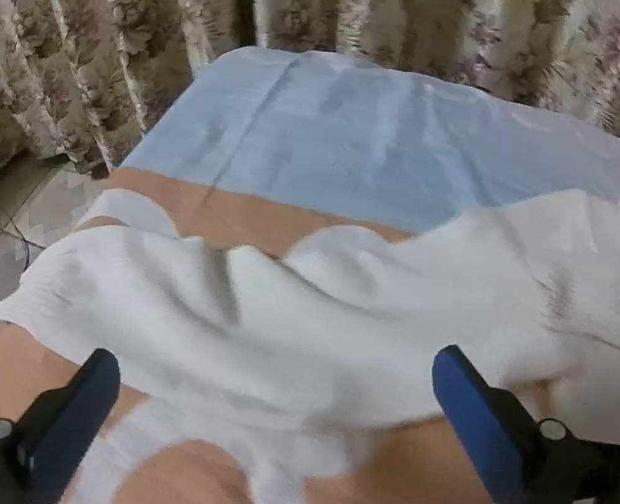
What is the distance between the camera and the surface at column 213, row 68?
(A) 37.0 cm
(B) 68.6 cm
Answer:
(A)
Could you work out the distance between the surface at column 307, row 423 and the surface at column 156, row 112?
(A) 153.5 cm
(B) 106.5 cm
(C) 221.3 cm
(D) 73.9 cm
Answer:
(D)
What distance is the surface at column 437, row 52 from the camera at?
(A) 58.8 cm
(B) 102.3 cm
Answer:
(A)
